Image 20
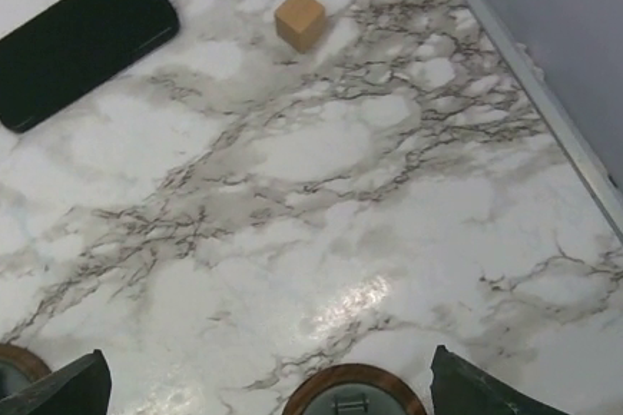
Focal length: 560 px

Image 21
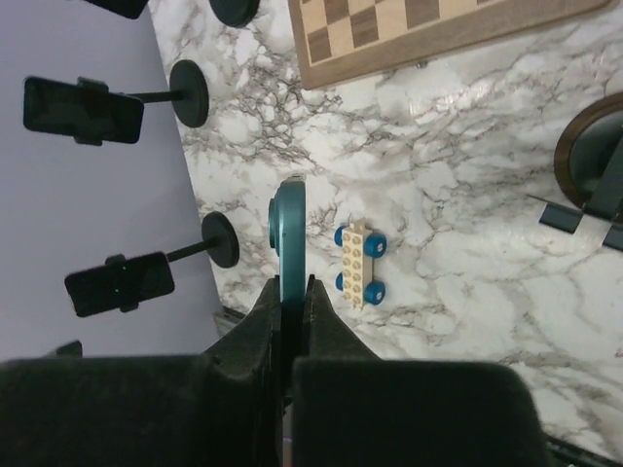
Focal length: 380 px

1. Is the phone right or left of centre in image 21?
left
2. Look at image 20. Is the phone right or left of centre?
left
